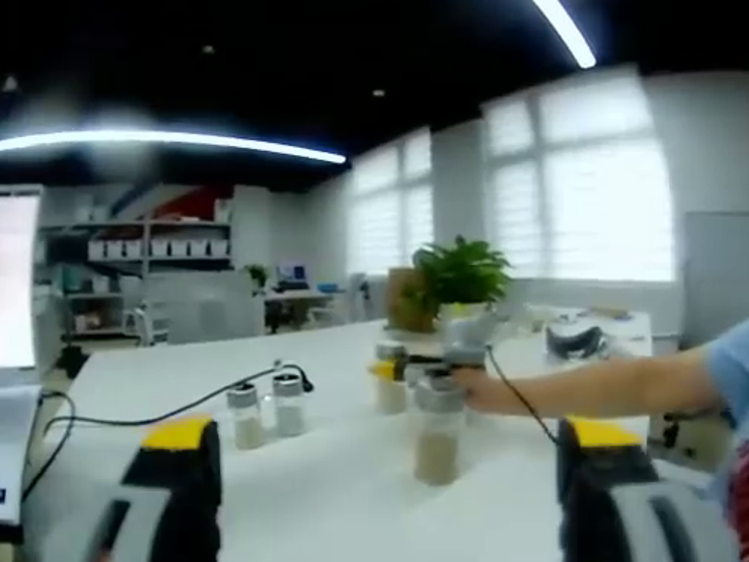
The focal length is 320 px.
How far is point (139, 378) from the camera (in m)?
0.55
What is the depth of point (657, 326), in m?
1.66
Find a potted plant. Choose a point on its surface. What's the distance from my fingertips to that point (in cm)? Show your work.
Where the fingertips would meet: pixel (383, 406), depth ~ 12.4 cm
Potted plant: pixel (463, 274), depth ~ 104.6 cm
Forward = object depth - fingertip depth = 104.6 - 12.4 = 92.2 cm
Right of the fingertips ~ 25.2 cm
Down from the fingertips ~ -8.7 cm
Distance = sqrt(forward**2 + right**2 + down**2) = sqrt(92.2**2 + 25.2**2 + (-8.7)**2) = 96.0 cm
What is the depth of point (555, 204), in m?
2.31
